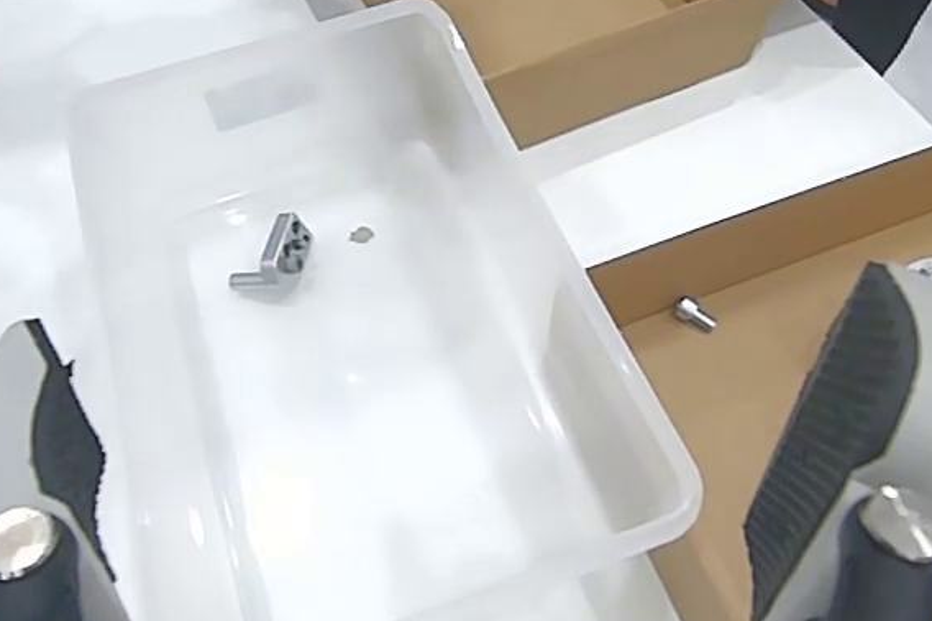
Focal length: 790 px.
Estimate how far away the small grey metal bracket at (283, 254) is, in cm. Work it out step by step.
True size ~ 4.7 cm
Endpoints: (253, 295), (305, 225)
Size in the image = sqrt((305 - 253)**2 + (295 - 225)**2) = 87 px
Distance = focal length * true size / size in the image = 790 * 4.7 / 87 = 42.7 cm
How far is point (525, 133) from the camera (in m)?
0.49
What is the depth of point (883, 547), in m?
0.07
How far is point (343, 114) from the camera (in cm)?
47.1
